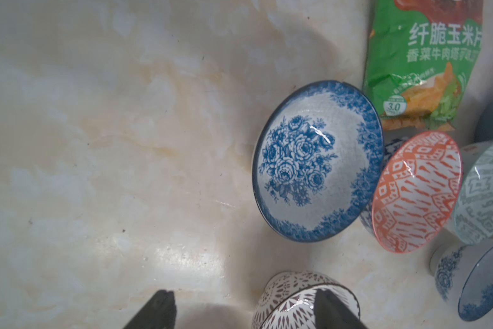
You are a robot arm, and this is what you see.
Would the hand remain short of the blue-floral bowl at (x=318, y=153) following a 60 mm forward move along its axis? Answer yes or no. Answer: Yes.
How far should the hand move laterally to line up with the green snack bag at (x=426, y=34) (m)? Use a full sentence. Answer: I need to move sideways to line up with the green snack bag at (x=426, y=34), and the move is 0.166 m to the right.
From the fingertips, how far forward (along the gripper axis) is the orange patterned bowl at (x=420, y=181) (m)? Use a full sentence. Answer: The orange patterned bowl at (x=420, y=181) lies ahead of the gripper tips, along the gripper axis, by 0.146 m.
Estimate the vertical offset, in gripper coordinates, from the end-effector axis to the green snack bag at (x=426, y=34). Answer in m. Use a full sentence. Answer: The TCP, moving up or down in the gripper's frame to center on the green snack bag at (x=426, y=34), needs to go 0.104 m up.
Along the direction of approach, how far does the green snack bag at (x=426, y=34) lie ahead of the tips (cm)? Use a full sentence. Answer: Depth-wise, along the approach, the green snack bag at (x=426, y=34) lies in front of the fingers by 15.3 cm.
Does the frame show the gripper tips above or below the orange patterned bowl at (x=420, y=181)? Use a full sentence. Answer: In the frame, the gripper tips are below the orange patterned bowl at (x=420, y=181).
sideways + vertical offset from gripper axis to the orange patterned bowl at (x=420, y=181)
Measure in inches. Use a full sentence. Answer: In the gripper's own frame, pointing the fingers straight at the orange patterned bowl at (x=420, y=181) calls for a shift of 8.1 in to the right and 1.1 in down.
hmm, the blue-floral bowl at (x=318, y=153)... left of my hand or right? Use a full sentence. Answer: Horizontally, the blue-floral bowl at (x=318, y=153) is offset from the gripper to the right.
